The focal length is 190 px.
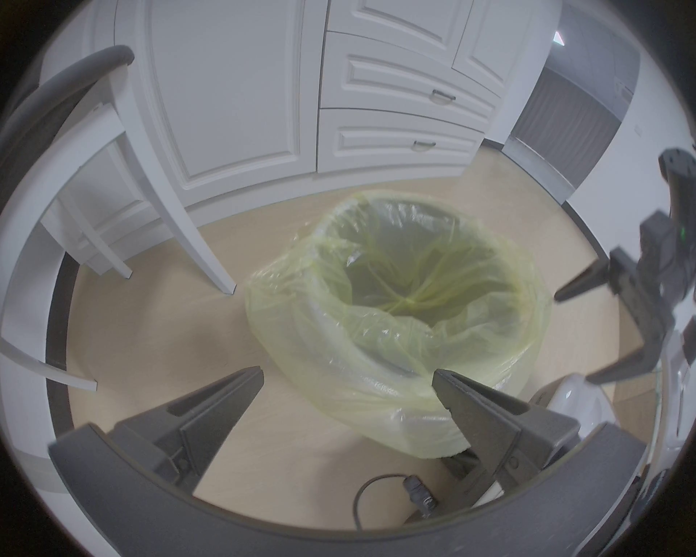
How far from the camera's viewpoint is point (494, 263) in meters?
0.186

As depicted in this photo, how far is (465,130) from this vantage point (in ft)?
1.806

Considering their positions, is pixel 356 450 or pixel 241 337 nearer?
pixel 356 450

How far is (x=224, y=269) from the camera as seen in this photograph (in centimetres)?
32.7

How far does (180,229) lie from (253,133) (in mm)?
289

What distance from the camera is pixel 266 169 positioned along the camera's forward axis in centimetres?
42.1

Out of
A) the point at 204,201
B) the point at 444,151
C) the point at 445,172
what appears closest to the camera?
the point at 204,201

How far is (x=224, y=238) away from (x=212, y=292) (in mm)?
160

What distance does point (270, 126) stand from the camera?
333mm

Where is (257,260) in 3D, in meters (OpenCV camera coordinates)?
(-0.218, -0.046, 0.425)

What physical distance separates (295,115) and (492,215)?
2.798 feet

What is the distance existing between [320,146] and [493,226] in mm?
727

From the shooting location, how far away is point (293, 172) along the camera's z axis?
1.524 ft

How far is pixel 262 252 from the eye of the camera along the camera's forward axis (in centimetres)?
43.8

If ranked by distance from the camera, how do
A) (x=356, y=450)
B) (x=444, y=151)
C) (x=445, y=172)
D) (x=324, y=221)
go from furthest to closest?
1. (x=445, y=172)
2. (x=444, y=151)
3. (x=356, y=450)
4. (x=324, y=221)

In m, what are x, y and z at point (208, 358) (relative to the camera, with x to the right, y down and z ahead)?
(-0.271, 0.156, 0.298)

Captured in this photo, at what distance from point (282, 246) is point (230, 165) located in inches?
9.58

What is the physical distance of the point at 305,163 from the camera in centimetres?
45.8

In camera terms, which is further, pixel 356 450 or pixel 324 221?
pixel 356 450

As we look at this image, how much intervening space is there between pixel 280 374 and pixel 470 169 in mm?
1389

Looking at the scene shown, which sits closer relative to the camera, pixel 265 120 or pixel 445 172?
pixel 265 120

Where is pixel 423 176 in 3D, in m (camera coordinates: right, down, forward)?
(0.331, -0.448, 0.726)

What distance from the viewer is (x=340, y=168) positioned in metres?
0.521
